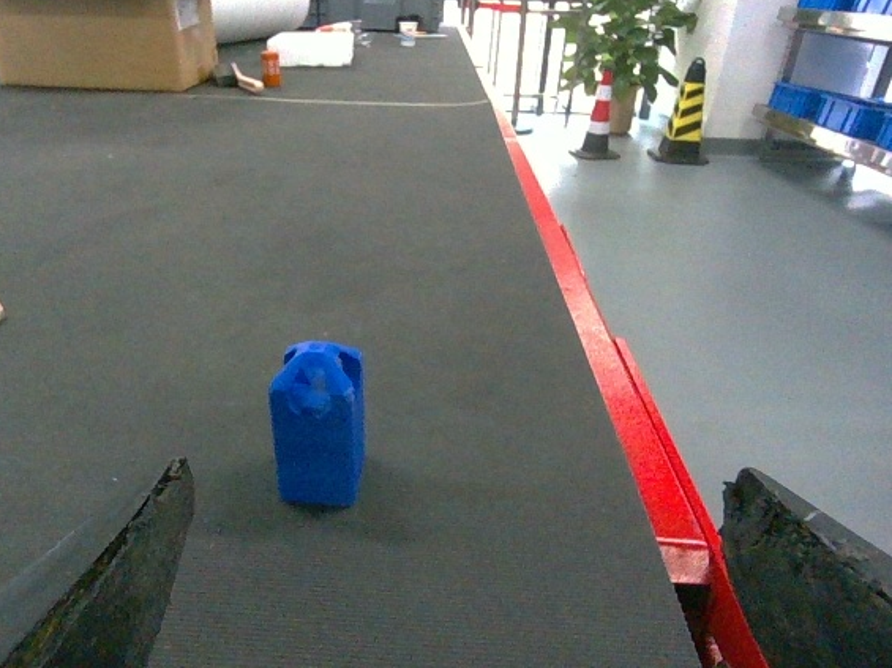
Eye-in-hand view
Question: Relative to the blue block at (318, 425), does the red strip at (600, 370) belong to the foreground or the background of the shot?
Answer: The background

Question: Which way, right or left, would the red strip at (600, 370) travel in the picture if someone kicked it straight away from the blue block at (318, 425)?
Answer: Right

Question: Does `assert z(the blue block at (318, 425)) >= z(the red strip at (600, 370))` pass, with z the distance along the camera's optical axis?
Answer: No

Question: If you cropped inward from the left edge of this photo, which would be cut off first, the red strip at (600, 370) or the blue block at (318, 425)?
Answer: The blue block

